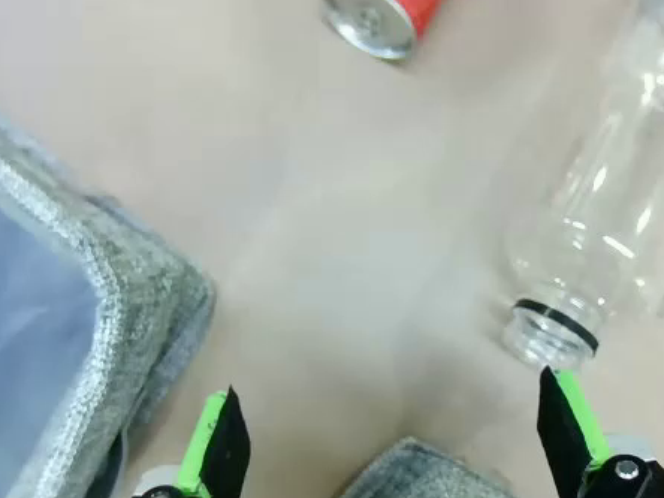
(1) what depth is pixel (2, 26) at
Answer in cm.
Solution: 26.1 cm from the camera.
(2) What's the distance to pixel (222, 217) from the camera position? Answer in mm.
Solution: The depth is 255 mm.
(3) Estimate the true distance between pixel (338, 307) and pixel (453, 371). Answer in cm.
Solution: My estimate is 6.3 cm.
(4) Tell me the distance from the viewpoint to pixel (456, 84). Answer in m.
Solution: The depth is 0.270 m.
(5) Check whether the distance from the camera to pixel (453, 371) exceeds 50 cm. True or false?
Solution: False.
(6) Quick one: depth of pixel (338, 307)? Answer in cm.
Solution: 25.3 cm or so.
